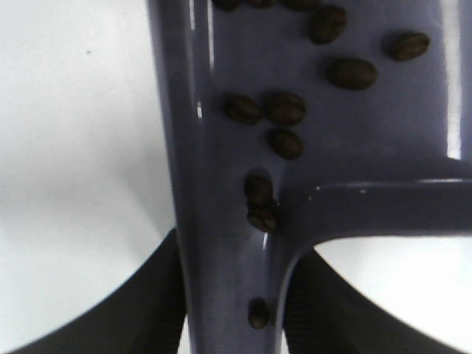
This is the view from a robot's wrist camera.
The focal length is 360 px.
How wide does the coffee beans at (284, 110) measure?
My estimate is 1.1 cm.
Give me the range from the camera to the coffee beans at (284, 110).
Depth: 9.5 cm.
